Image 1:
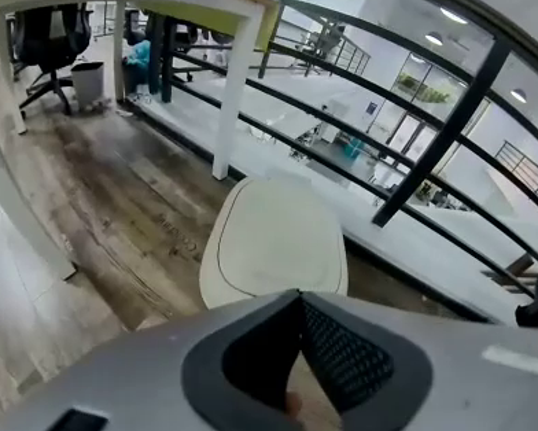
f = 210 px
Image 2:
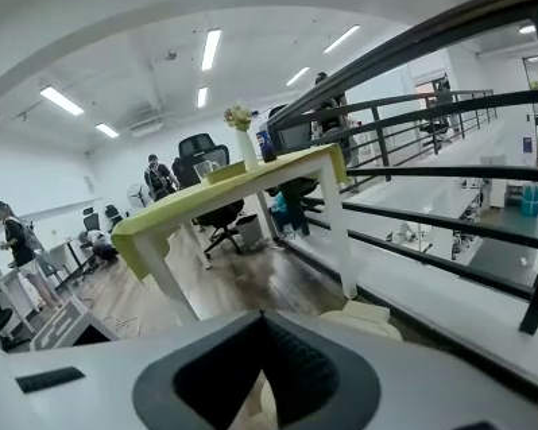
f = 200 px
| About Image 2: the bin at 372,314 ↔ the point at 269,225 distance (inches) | 62 |
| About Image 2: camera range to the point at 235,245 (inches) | 75 |
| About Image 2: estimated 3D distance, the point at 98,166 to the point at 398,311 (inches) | 288 |
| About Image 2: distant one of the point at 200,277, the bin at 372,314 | point at 200,277 |
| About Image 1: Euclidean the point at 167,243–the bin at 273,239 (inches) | 20 |
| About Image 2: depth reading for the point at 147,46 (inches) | 104 |
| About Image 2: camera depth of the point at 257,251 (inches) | 72 |
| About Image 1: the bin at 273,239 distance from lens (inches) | 13 |
